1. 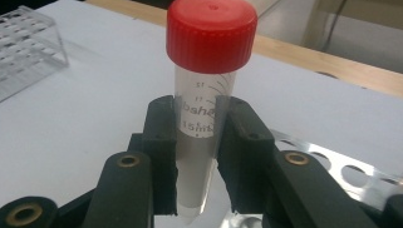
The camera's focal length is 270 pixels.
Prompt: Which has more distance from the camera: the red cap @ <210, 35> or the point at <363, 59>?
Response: It would be the point at <363, 59>.

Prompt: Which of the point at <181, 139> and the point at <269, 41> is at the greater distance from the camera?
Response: The point at <269, 41> is the farther one.

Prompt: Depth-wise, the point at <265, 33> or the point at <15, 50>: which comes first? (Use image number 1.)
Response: The point at <15, 50>.

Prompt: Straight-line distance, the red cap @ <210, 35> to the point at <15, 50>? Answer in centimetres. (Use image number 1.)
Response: approx 38.3 centimeters

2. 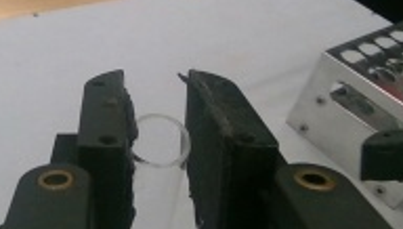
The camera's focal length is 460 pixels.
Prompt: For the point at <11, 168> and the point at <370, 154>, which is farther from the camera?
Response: The point at <11, 168>, it's more distant.

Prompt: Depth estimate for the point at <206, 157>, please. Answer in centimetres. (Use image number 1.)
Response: Roughly 9.4 centimeters.

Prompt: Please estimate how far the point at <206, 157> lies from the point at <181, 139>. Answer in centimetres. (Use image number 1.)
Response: Somewhere around 1.2 centimeters.

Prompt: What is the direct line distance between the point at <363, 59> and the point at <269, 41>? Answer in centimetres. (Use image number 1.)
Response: Best guess: 147.7 centimeters.

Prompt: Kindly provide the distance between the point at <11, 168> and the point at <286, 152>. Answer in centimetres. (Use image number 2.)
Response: Just about 21.0 centimeters.

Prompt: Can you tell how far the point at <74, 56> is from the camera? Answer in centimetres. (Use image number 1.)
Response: Looks like 41.7 centimeters.

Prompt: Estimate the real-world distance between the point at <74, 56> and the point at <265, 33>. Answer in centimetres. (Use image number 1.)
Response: Looks like 173.7 centimeters.

